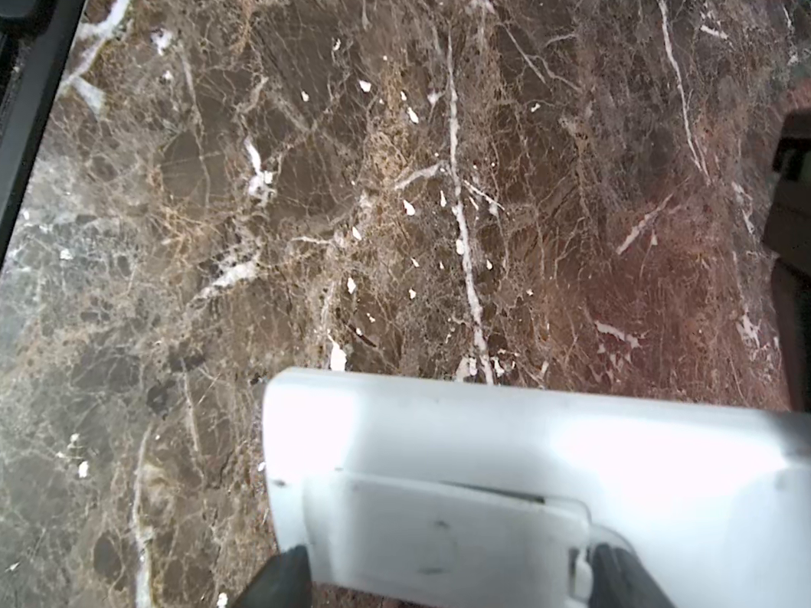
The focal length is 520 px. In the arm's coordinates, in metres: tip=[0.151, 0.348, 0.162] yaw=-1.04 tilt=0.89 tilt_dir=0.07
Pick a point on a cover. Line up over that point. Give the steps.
Cover: at (480, 522)
Going straight down, the gripper lands at: (406, 566)
Gap right in the picture: about 0.010 m
Gap up in the picture: about 0.008 m
Picture right, in the arm's axes = (cos(yaw), sin(yaw)) = (cos(-1.04), sin(-1.04)) = (0.506, -0.862)
Picture up, in the arm's axes = (-sin(yaw), cos(yaw)) = (0.862, 0.506)
Move = gap right * picture right + gap up * picture up = 0.010 * (0.506, -0.862) + 0.008 * (0.862, 0.506) = (0.012, -0.005) m
Target = tip + move = (0.151, 0.348) + (0.012, -0.005) = (0.163, 0.343) m
Distance to move = sqrt(0.012^2 + (-0.005)^2) = 0.013 m
Lined up to begin with (within 0.02 m)? 0.013 < 0.02, so yes
